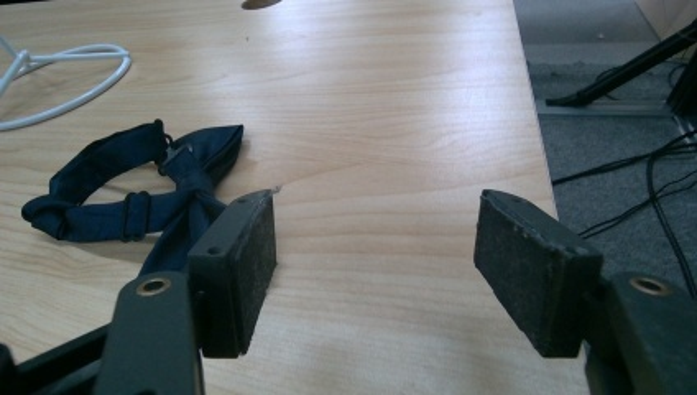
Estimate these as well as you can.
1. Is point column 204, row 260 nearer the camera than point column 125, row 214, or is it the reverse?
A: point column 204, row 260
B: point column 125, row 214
A: point column 204, row 260
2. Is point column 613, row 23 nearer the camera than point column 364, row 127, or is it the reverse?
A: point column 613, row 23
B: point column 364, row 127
B: point column 364, row 127
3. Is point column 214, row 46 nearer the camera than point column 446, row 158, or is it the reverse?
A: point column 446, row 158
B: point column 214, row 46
A: point column 446, row 158
